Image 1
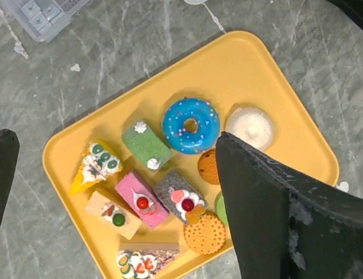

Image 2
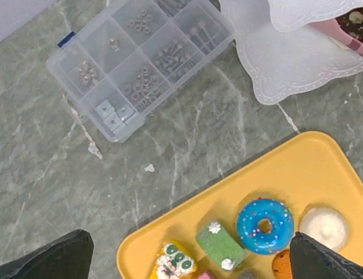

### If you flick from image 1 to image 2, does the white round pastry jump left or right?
right

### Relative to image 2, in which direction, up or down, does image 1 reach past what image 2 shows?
down

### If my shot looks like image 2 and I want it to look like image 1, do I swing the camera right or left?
right

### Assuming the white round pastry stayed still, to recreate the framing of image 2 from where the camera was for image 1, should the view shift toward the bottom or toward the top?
toward the top

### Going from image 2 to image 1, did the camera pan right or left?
right

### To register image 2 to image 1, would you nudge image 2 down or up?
up

